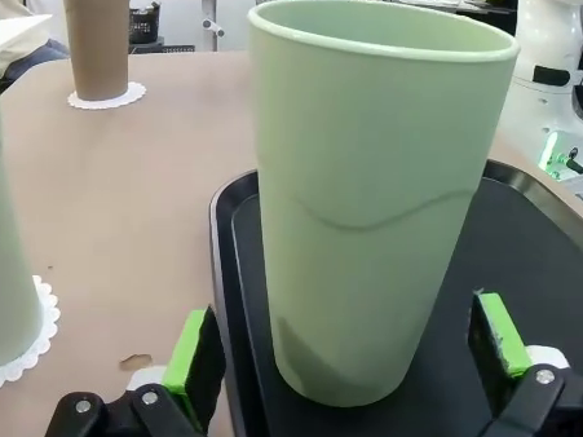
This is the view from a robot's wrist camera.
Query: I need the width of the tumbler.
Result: 7.0 centimetres
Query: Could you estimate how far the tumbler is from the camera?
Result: 12.9 centimetres
